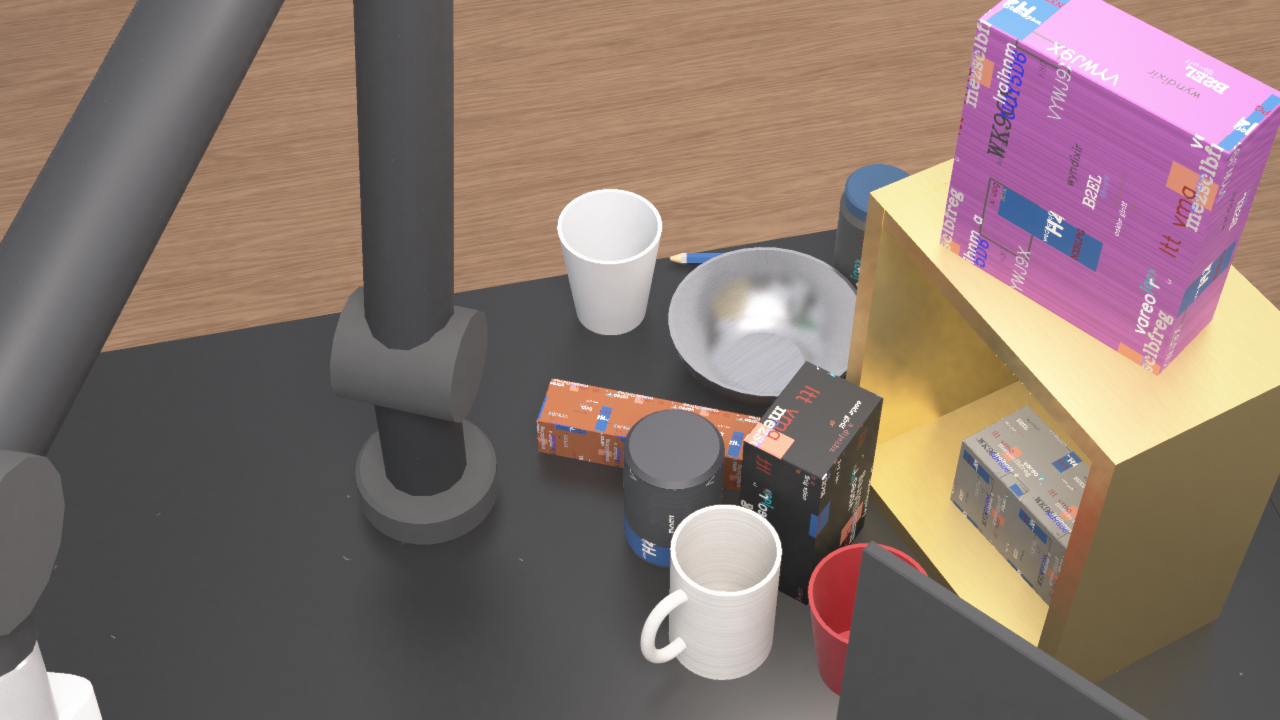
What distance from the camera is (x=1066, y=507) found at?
4.511 ft

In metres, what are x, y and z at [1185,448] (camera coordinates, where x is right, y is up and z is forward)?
(0.338, -0.055, 1.183)

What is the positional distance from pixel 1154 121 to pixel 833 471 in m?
0.364

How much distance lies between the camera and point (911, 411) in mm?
1497

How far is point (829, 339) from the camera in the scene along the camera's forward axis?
1.581m

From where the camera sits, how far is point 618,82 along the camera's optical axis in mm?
3198

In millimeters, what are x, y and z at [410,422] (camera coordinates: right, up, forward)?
(-166, -45, 1385)

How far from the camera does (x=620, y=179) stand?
3.047 m

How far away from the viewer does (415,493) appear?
145.1cm

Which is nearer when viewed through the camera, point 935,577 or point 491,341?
point 935,577

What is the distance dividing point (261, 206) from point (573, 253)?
1583 mm

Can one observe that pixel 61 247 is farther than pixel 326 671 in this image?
No

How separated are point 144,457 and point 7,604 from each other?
0.680 meters

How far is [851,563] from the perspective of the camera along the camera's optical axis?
1.364 m

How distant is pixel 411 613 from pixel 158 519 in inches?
8.68

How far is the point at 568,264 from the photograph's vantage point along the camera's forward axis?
155.4 cm

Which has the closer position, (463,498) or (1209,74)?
(1209,74)

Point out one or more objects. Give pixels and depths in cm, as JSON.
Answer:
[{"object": "can", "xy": [668, 478], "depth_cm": 137.1}]
